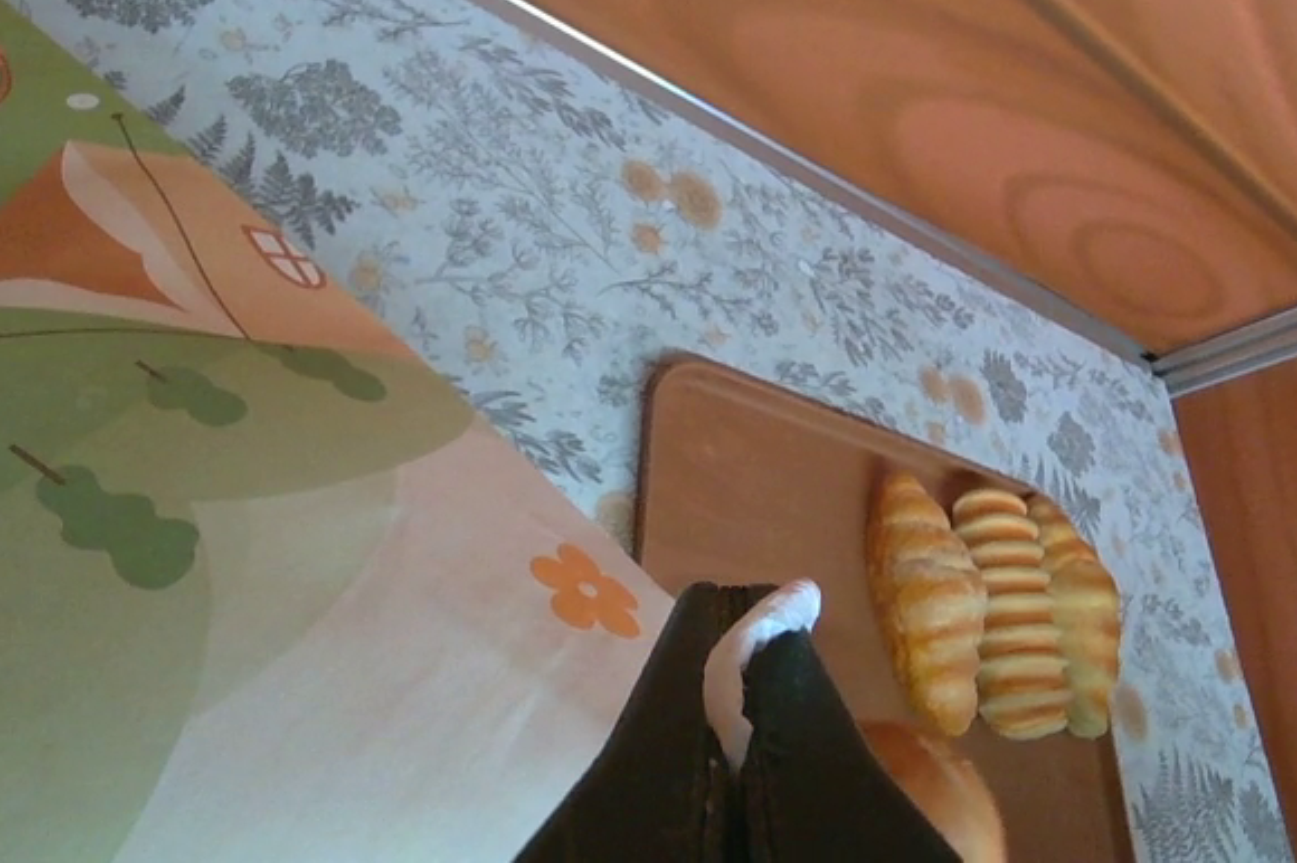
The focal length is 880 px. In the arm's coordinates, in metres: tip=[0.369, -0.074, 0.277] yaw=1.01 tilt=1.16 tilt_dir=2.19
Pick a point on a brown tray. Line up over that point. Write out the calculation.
Brown tray: pixel (754, 472)
Where the gripper would land: (294, 743)
Gap right in the image ≈ 0.237 m
Gap up in the image ≈ 0.158 m
Image right, in the arm's axes = (cos(yaw), sin(yaw)) = (cos(1.01), sin(1.01)) = (0.532, 0.847)
Image up, in the arm's axes = (-sin(yaw), cos(yaw)) = (-0.847, 0.532)
Move = gap right × image right + gap up × image up = 0.237 × (0.532, 0.847) + 0.158 × (-0.847, 0.532) = (-0.008, 0.285) m
Target = tip + move = (0.369, -0.074) + (-0.008, 0.285) = (0.361, 0.211) m
Distance to move = √((-0.008)² + 0.285²) = 0.285 m
Lined up to begin with (within 0.02 m)? 0.285 ≥ 0.02, so no
